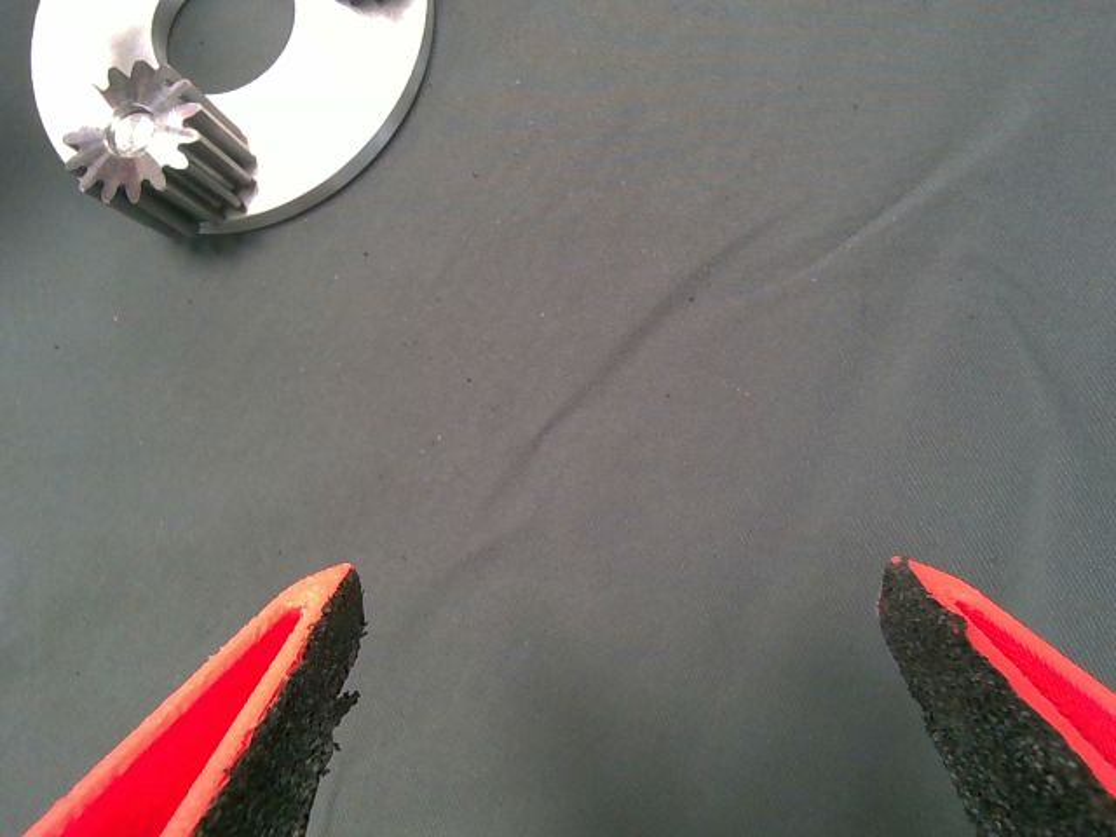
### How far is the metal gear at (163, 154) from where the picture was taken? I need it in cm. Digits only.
18.0

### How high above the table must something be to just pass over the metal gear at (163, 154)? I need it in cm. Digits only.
3.2

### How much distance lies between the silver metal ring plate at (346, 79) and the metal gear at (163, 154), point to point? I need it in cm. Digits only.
6.0

